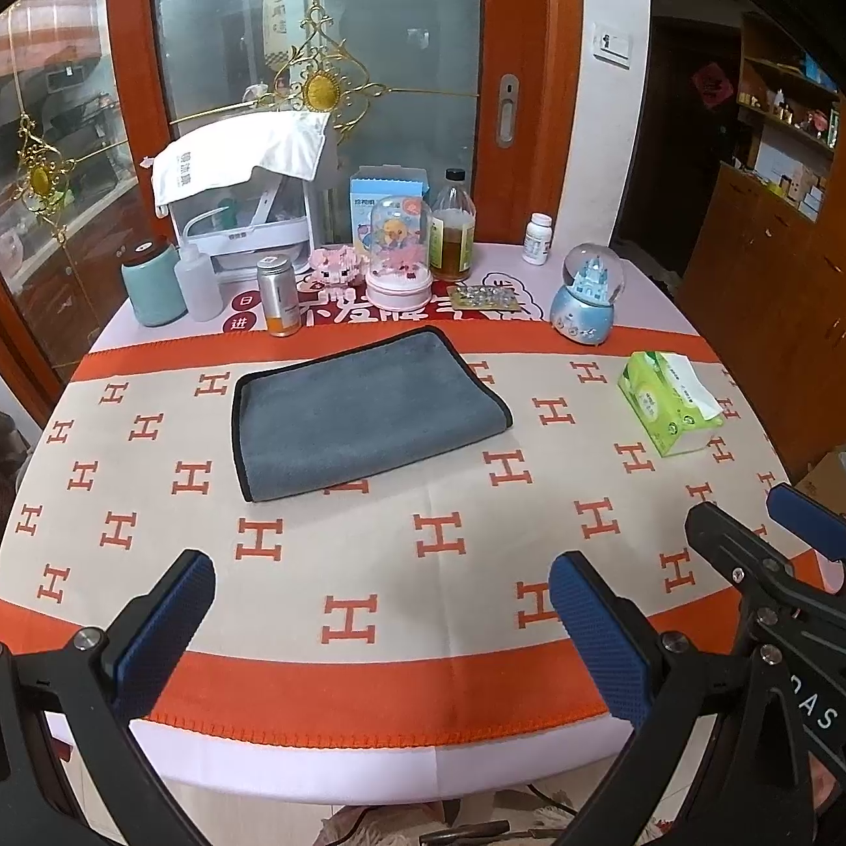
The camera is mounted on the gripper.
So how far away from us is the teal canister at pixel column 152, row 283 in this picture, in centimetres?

54.5 cm.

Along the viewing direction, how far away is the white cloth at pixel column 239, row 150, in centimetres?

46.8 cm.

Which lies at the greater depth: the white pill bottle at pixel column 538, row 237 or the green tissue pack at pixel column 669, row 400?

The white pill bottle.

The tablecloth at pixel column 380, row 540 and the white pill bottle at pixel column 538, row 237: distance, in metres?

0.646 m.

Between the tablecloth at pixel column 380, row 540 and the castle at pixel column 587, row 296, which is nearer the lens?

The tablecloth.

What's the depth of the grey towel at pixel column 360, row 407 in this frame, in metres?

0.462 m.

